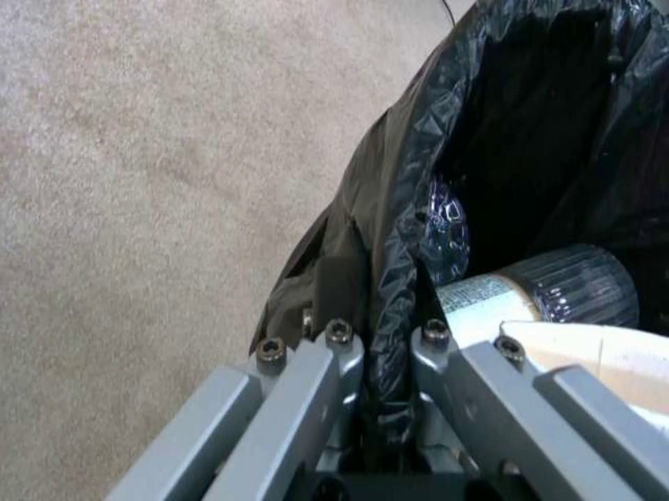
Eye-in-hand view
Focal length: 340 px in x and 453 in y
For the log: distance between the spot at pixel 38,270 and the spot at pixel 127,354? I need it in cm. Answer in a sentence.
The Euclidean distance from the spot at pixel 38,270 to the spot at pixel 127,354 measures 10.6 cm.

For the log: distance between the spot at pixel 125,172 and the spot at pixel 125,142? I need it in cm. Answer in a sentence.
The Euclidean distance from the spot at pixel 125,172 to the spot at pixel 125,142 measures 3.3 cm.

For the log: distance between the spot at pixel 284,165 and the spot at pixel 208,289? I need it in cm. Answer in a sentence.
The Euclidean distance from the spot at pixel 284,165 to the spot at pixel 208,289 measures 20.5 cm.

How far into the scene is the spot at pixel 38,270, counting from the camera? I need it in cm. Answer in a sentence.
The distance between the lens and the spot at pixel 38,270 is 34.4 cm.

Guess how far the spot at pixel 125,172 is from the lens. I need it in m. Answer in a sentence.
The distance from the camera to the spot at pixel 125,172 is 0.417 m.

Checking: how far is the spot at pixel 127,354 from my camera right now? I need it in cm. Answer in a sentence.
The spot at pixel 127,354 sits 36.7 cm from the camera.

